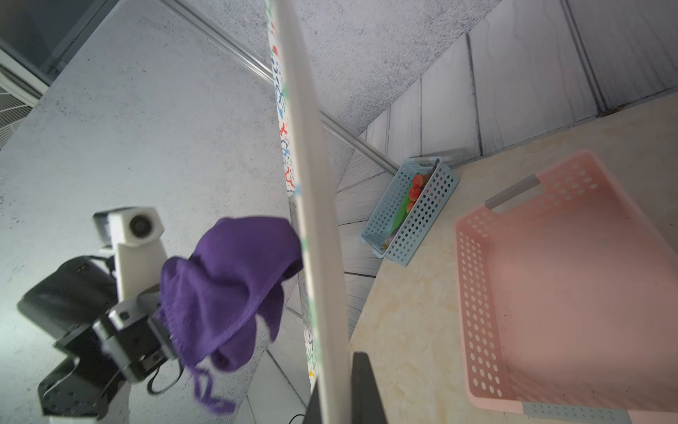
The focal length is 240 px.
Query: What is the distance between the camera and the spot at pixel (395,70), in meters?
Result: The depth is 0.522m.
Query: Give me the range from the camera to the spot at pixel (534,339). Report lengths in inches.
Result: 13.0in from the camera.
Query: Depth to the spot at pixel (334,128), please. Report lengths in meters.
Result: Close to 0.731m.
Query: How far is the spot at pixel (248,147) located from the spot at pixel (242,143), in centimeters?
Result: I'd say 1.9cm.
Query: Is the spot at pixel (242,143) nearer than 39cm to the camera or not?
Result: No
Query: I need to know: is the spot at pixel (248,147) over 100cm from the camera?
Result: No
